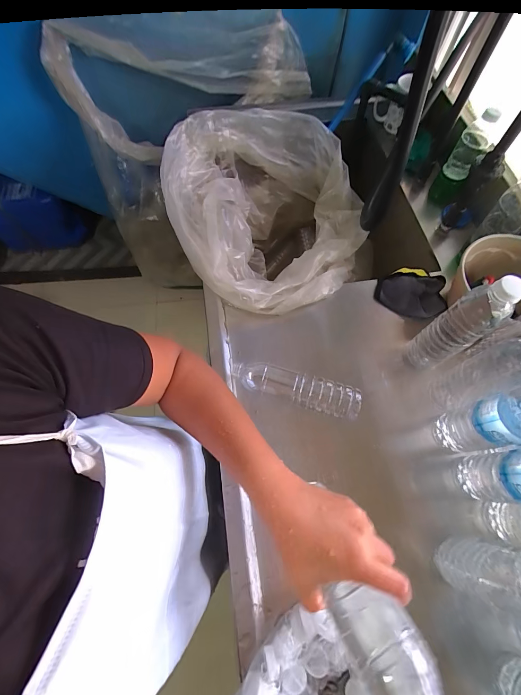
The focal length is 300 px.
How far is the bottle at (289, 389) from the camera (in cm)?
49.1
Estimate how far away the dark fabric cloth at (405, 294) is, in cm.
58.5
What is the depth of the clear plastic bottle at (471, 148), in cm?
60.3
